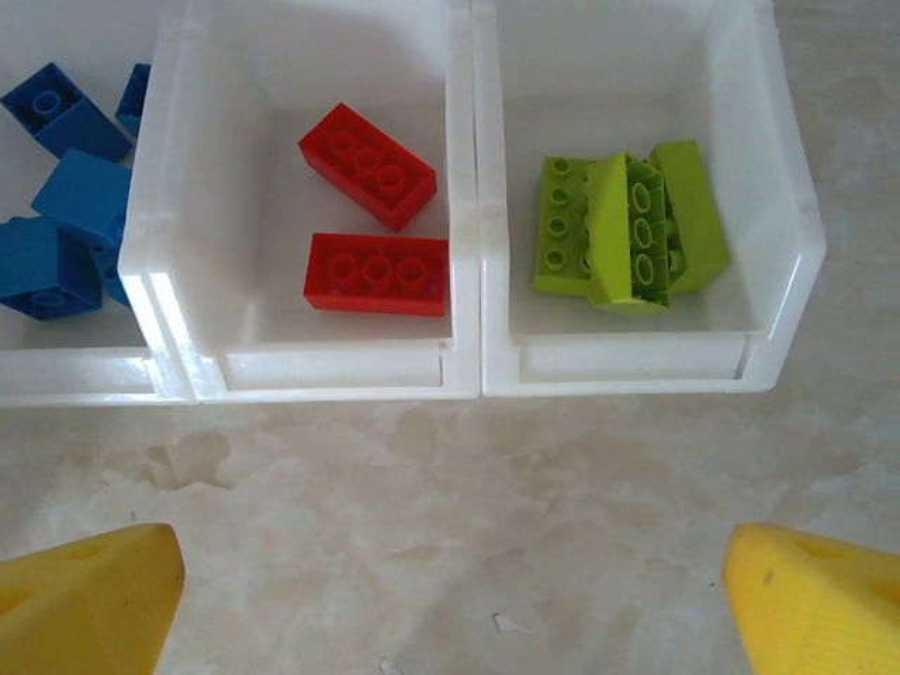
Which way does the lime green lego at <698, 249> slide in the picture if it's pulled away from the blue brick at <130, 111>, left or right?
right
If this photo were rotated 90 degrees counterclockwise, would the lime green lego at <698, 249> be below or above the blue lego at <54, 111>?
above
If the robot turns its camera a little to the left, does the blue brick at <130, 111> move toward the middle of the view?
yes
